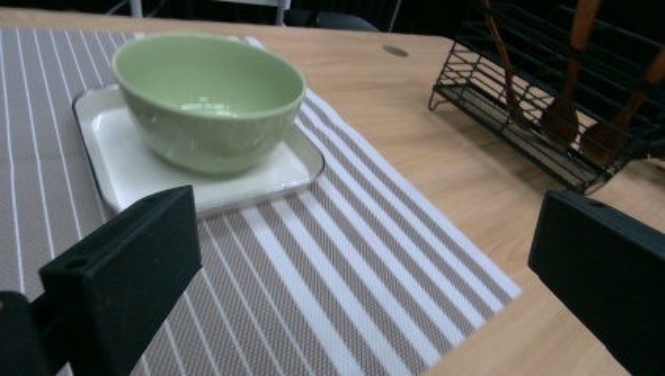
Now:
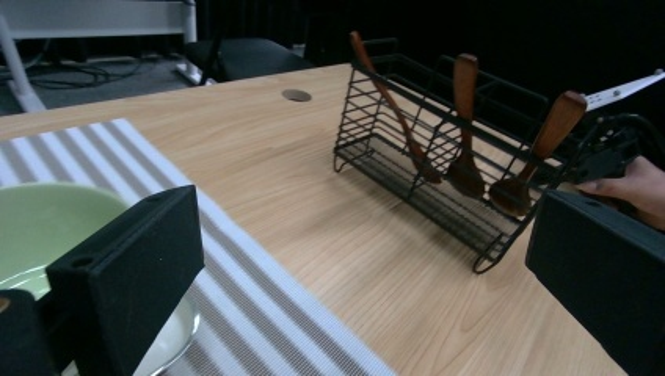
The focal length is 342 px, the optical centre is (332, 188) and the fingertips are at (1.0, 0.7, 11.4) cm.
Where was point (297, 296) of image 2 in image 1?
[397, 180]
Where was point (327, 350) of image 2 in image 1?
[421, 218]
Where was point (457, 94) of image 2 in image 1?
[576, 21]
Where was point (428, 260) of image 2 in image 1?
[511, 187]
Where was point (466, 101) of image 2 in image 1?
[585, 28]
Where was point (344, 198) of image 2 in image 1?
[436, 128]
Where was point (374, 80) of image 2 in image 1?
[489, 16]
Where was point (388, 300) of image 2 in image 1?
[472, 202]
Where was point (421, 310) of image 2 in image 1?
[502, 217]
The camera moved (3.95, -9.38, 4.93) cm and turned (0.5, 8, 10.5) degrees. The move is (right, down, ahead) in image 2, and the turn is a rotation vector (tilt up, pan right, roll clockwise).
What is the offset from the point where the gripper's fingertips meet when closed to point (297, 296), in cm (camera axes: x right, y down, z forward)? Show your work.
Match in image 1: (397, 180)
Lens distortion: small
With the camera's turn undone = (397, 180) rotated by (-0.5, -8, -10.5) degrees = (347, 176)
Parallax in y = 176 - 296 = -120 px
Pixels from centre = 176 - 188 = -12 px
Depth = (focal length · move down - pixels from centre · move ahead) / parallax = (342 · (-9.38) - (-12) · 4.93) / (-120) = (-3207.96 - (-59.16)) / (-120) = -3148.8 / (-120) = 26.2 cm
Right of the camera = (x - centre x) · depth / focal length = (297 - 332) · 26.2 / 342 = -2.7 cm
Down from the camera = (y - centre y) · depth / focal length = (296 - 188) · 26.2 / 342 = 8.3 cm
Offset = (right, down, depth) - fingertips = (-2.7, 8.3, 26.2) - (1.0, 0.7, 11.4) = (-3.7, 7.6, 14.8) cm
Between the fingers? no
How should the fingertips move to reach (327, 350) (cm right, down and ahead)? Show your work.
Match in image 1: (421, 218)
Lens distortion: small
With the camera's turn undone = (421, 218) rotated by (-0.5, -8, -10.5) degrees = (376, 208)
Parallax in y = 208 - 350 = -142 px
Pixels from centre = 208 - 188 = 20 px
Depth = (focal length · move down - pixels from centre · move ahead) / parallax = (342 · (-9.38) - 20 · 4.93) / (-142) = (-3207.96 - 98.6) / (-142) = -3306.56 / (-142) = 23.3 cm
Right of the camera = (x - centre x) · depth / focal length = (327 - 332) · 23.3 / 342 = -0.3 cm
Down from the camera = (y - centre y) · depth / focal length = (350 - 188) · 23.3 / 342 = 11.0 cm
Offset = (right, down, depth) - fingertips = (-0.3, 11.0, 23.3) - (1.0, 0.7, 11.4) = (-1.3, 10.3, 11.9) cm
Between the fingers? no
